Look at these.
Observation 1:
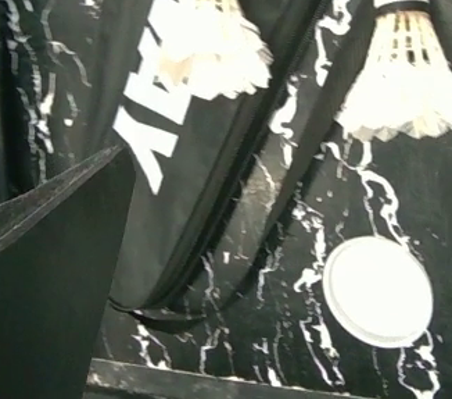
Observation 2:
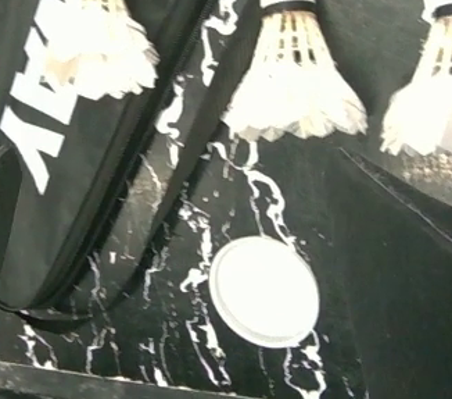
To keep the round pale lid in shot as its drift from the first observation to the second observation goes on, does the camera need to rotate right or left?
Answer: left
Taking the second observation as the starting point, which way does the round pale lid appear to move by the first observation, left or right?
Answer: right
